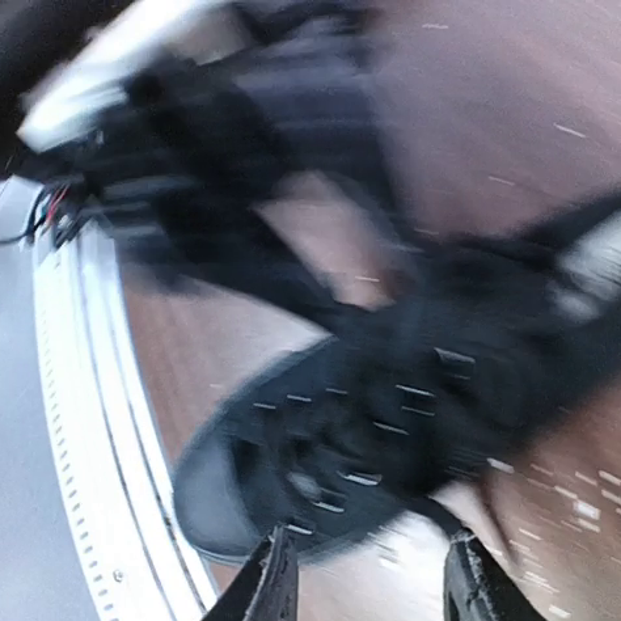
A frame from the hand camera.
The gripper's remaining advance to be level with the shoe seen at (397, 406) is 6 centimetres.
